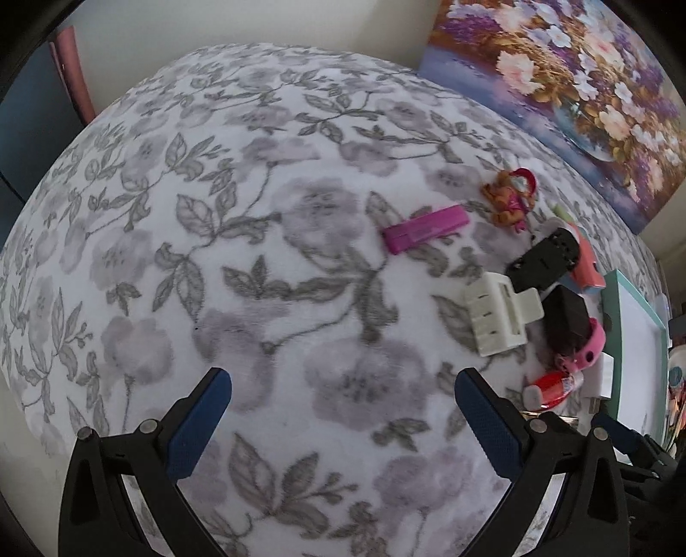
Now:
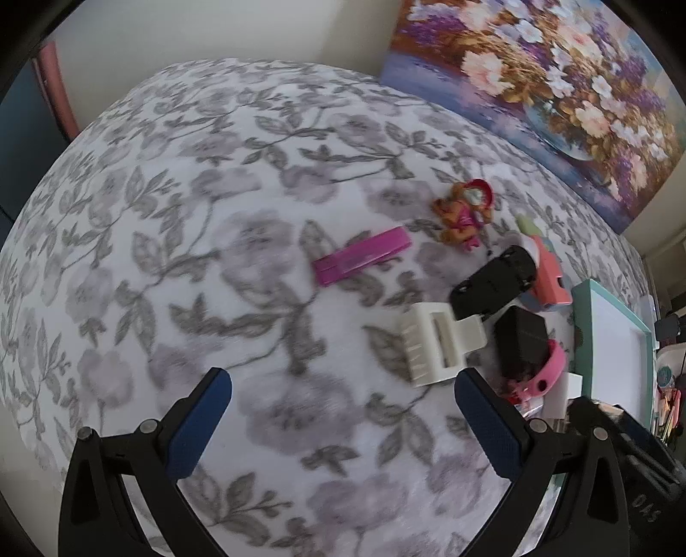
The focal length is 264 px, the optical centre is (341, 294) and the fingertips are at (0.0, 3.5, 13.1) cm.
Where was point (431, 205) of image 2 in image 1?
[480, 189]
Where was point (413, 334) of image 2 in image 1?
[478, 305]
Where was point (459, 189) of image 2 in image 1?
[506, 176]
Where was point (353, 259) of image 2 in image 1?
[421, 230]
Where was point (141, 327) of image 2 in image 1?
[186, 291]
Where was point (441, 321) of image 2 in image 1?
[504, 292]
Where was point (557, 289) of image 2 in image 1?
[594, 273]
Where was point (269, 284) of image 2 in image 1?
[338, 248]
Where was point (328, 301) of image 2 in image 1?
[398, 269]
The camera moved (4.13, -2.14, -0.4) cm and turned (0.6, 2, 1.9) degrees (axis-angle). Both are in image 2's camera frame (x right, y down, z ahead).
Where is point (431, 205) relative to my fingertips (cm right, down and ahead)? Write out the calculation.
Match in image 1: (480, 189)
Lens distortion: too large to triangulate
Depth: about 23.0 cm
Right of the camera: about 8.5 cm
Down from the camera: about -8.5 cm
Offset = (right, down, depth) - fingertips = (8.5, -8.5, 23.0) - (0.0, 3.5, 13.1) = (8.5, -12.0, 9.9) cm
Between the fingers? no
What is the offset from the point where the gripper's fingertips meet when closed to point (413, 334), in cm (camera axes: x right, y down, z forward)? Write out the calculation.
Match in image 1: (478, 305)
Lens distortion: too large to triangulate
Depth: about 16.3 cm
Right of the camera: about 4.6 cm
Down from the camera: about 2.6 cm
Offset = (right, down, depth) - fingertips = (4.6, 2.6, 16.3) - (0.0, 3.5, 13.1) = (4.6, -0.9, 3.2) cm
Between the fingers? no
